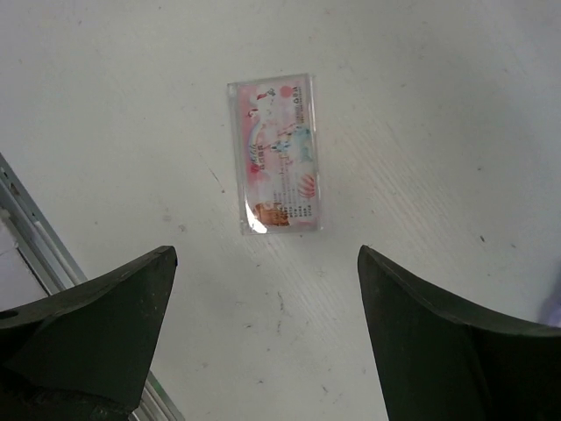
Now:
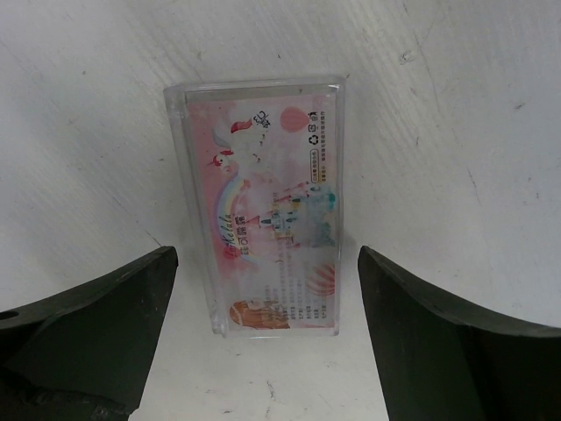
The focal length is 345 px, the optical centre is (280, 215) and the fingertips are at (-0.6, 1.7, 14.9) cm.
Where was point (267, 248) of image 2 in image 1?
[274, 165]
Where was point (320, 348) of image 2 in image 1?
[312, 249]
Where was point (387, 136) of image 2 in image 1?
[338, 106]
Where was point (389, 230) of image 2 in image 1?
[347, 161]
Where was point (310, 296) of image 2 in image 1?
[300, 198]
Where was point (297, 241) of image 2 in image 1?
[291, 159]
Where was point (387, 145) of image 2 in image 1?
[338, 110]
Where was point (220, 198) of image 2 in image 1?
[250, 135]
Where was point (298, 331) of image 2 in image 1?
[295, 227]
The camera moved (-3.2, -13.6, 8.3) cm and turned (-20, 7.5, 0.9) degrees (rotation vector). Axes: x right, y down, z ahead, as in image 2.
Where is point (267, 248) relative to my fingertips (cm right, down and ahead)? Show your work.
Same point in image 1: (274, 165)
Lens distortion: small
Corrected for the turn = (274, 165) rotated by (20, -7.5, -0.9) degrees = (222, 28)
Shift in y = 28 - 248 = -220 px
Pixels from centre = 28 - 215 = -187 px
Depth = (focal length * move down - pixels from centre * move ahead) / shift = (345 * (-13.6) - (-187) * 8.3) / (-220) = (-4692 - (-1552.1)) / (-220) = -3139.9 / (-220) = 14.3 cm
Right of the camera = (x - centre x) * depth / focal length = (267 - 280) * 14.3 / 345 = -0.5 cm
Down from the camera = (y - centre y) * depth / focal length = (248 - 215) * 14.3 / 345 = 1.4 cm
Offset = (right, down, depth) - fingertips = (-0.5, 1.4, 14.3) - (-0.6, 1.7, 14.9) = (0.1, -0.3, -0.6) cm
Is that point where the fingertips would close? yes
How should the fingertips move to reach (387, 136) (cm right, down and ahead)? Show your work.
Same point in image 1: (338, 106)
Lens distortion: small
Corrected for the turn = (338, 106) rotated by (20, -7.5, -0.9) degrees = (296, -48)
Shift in y = -48 - 136 = -184 px
Pixels from centre = -48 - 215 = -263 px
Depth = (focal length * move down - pixels from centre * move ahead) / shift = (345 * (-13.6) - (-263) * 8.3) / (-184) = (-4692 - (-2182.9)) / (-184) = -2509.1 / (-184) = 13.6 cm
Right of the camera = (x - centre x) * depth / focal length = (387 - 280) * 13.6 / 345 = 4.2 cm
Down from the camera = (y - centre y) * depth / focal length = (136 - 215) * 13.6 / 345 = -3.1 cm
Offset = (right, down, depth) - fingertips = (4.2, -3.1, 13.6) - (-0.6, 1.7, 14.9) = (4.8, -4.8, -1.3) cm
Is that point where the fingertips would close? no
